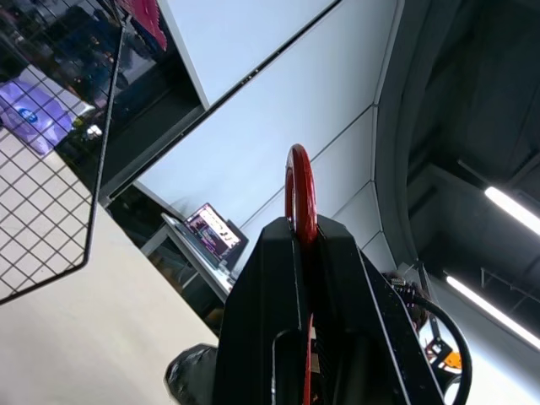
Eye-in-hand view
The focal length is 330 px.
[INFO] the point at (10, 89) depth from viewpoint (mm): 529
[INFO] the point at (2, 215)-the point at (224, 83) closer to camera: point at (2, 215)
[INFO] camera-nearest of the point at (141, 334) and the point at (249, 72): point at (141, 334)
[INFO] the point at (116, 329) camera distance (mm): 340
[INFO] the point at (30, 233) depth from viewpoint (mm): 342
